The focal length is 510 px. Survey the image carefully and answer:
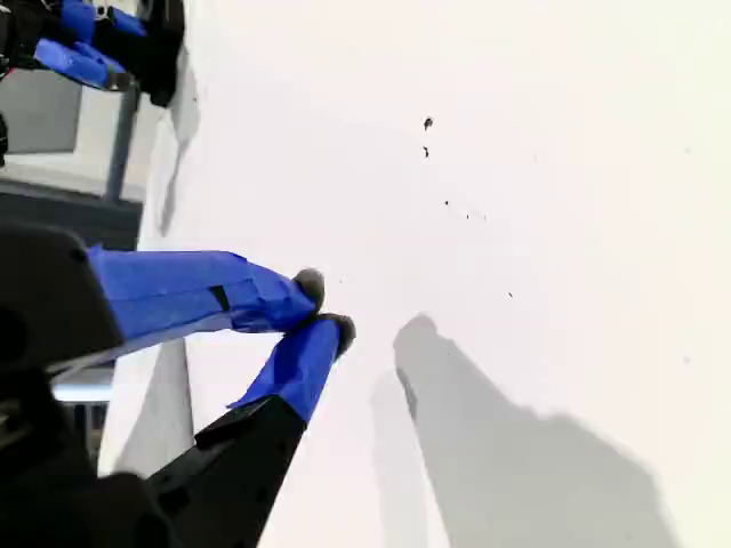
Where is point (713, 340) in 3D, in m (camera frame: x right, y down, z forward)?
(0.058, 0.011, 0.087)

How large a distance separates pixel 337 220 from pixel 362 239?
2.3cm

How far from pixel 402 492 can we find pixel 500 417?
4.5 centimetres

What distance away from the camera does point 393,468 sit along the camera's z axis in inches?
6.09

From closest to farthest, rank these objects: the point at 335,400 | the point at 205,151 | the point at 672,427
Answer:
1. the point at 672,427
2. the point at 335,400
3. the point at 205,151

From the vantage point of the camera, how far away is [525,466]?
0.115 m

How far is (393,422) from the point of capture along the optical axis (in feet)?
0.518

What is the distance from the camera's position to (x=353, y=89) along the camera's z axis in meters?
0.209

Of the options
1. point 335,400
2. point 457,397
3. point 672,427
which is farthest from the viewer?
point 335,400

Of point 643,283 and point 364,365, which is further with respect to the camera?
point 364,365

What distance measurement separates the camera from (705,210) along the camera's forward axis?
9.0 centimetres

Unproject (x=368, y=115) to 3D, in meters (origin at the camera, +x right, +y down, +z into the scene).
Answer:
(-0.001, -0.060, 0.197)

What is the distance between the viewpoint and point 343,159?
21.0 centimetres

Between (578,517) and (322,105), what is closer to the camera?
(578,517)

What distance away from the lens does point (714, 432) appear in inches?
3.36

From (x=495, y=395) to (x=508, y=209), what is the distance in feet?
0.151

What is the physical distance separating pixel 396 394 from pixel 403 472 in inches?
0.87

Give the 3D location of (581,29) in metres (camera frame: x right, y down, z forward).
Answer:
(0.048, -0.055, 0.117)

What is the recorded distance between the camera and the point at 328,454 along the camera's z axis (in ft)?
0.615

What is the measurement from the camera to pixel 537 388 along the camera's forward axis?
0.116m

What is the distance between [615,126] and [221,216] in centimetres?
28.0
